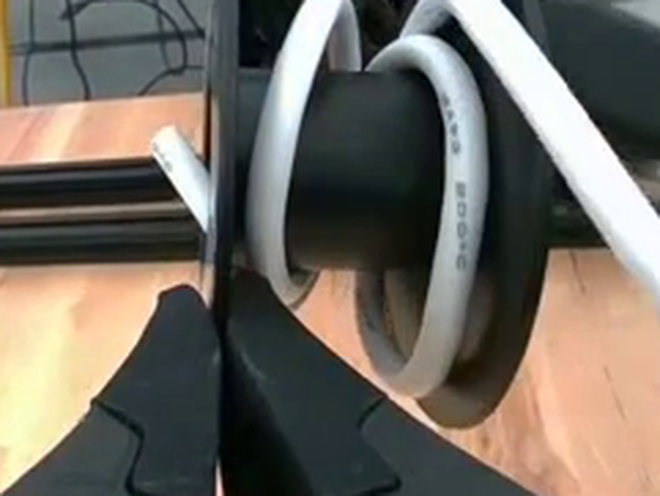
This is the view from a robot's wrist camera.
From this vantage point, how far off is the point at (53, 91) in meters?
2.210
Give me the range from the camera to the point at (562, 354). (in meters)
0.399
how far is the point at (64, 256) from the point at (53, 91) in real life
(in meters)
1.883
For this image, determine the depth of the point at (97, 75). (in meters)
2.262
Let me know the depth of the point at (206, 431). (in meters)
0.070
